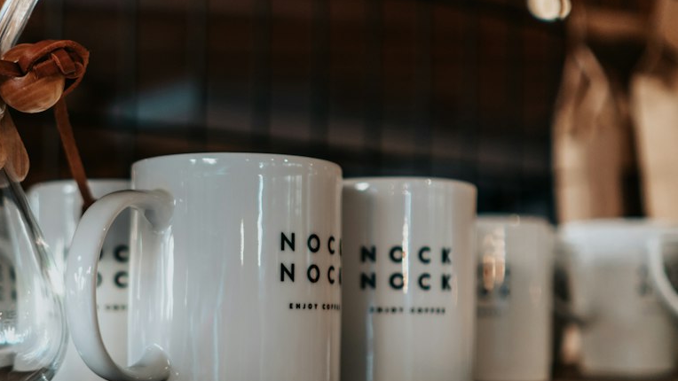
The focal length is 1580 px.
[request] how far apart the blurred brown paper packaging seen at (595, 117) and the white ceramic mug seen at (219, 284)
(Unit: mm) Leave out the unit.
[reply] 475
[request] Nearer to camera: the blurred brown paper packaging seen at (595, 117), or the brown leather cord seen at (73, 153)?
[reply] brown leather cord
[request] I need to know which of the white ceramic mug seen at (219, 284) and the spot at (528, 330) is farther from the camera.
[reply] spot at (528, 330)
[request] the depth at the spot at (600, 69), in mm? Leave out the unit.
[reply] 1018
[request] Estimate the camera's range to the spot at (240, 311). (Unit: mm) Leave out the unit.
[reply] 608
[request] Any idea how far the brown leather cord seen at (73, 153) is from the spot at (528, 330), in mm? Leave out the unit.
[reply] 263
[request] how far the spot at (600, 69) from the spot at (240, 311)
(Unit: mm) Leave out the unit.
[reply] 494
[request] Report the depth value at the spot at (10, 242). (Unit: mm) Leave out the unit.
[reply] 575
